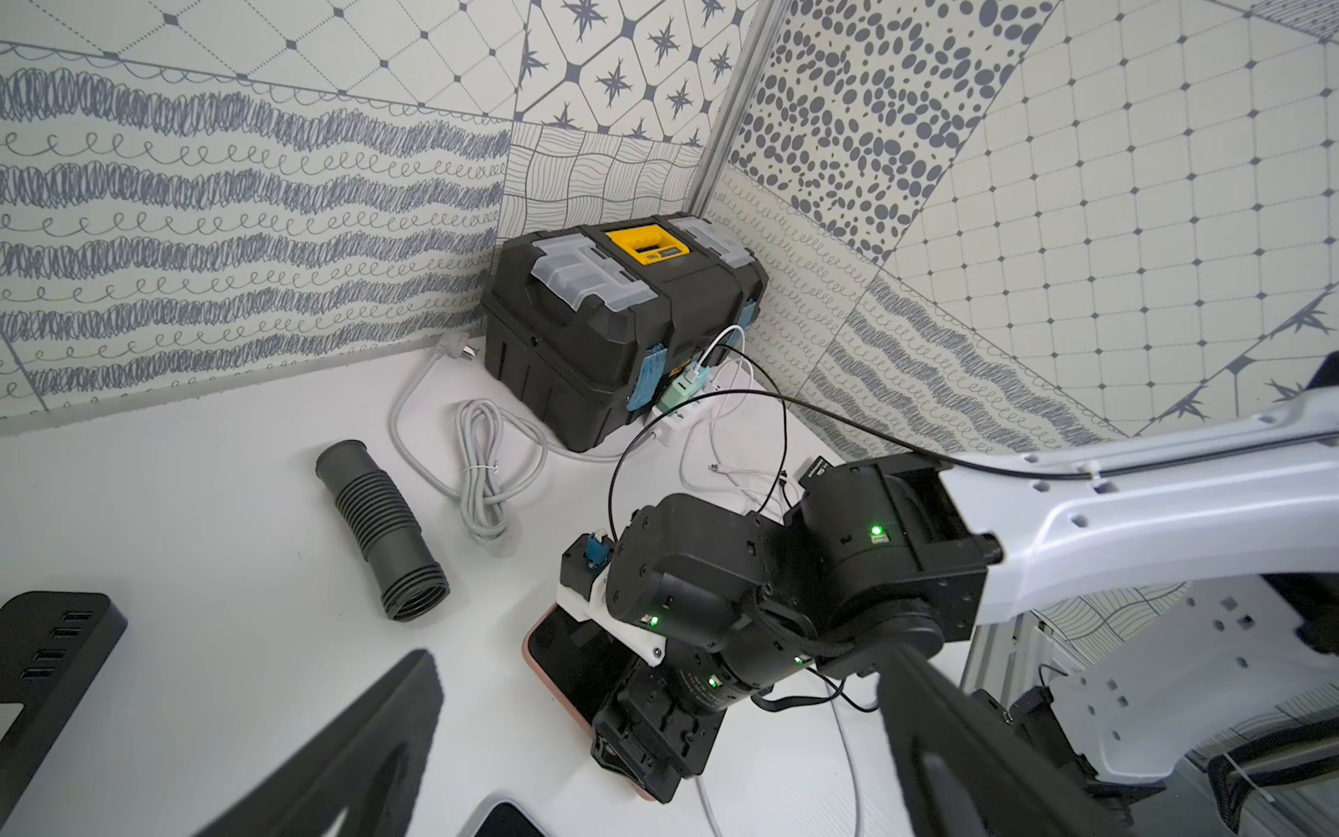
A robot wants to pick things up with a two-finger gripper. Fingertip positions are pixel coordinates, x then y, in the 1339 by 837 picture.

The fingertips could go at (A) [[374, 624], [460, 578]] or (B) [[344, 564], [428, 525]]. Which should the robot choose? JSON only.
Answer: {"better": "B", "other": "off_balance"}

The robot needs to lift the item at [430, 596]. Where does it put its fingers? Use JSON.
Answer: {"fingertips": [[340, 548], [419, 515]]}

